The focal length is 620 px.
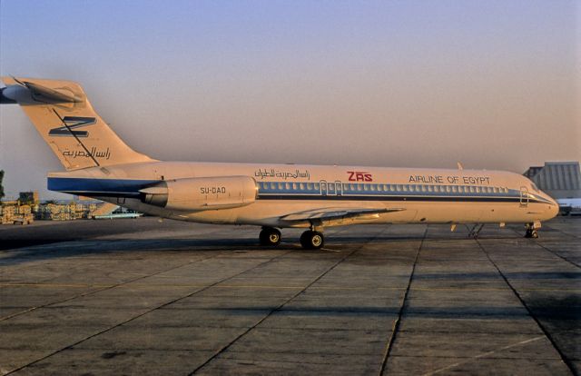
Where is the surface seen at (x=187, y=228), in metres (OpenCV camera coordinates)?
(-6.89, 2.70, 41.25)

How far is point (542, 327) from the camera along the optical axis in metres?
9.34

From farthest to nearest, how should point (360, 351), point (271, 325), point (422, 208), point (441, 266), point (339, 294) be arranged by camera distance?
point (422, 208) → point (441, 266) → point (339, 294) → point (271, 325) → point (360, 351)

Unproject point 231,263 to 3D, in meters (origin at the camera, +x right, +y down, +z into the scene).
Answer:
(-1.80, 2.30, 18.70)

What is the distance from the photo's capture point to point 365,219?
2430 centimetres

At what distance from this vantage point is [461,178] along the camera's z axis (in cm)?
2738

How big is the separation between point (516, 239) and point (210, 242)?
1419 cm

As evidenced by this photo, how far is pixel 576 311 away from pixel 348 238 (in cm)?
1960

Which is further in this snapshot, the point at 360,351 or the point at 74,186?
the point at 74,186

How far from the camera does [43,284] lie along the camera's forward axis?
14539mm

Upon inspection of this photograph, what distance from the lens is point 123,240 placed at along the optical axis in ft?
97.1

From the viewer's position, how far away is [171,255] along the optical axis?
21.3 metres

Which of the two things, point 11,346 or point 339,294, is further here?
point 339,294

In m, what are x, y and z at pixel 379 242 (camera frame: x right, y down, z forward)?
(3.96, 2.42, 27.62)

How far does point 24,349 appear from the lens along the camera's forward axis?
8203 mm

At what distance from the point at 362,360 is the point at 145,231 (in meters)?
32.1

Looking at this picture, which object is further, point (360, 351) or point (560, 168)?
point (560, 168)

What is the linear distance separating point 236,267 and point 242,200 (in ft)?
17.0

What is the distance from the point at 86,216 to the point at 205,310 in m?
54.4

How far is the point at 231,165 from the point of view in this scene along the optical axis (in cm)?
2364

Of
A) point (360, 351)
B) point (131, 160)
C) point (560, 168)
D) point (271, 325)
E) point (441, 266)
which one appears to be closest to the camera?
point (360, 351)

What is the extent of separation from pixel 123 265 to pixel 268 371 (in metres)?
12.1

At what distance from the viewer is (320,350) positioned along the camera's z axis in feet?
26.5
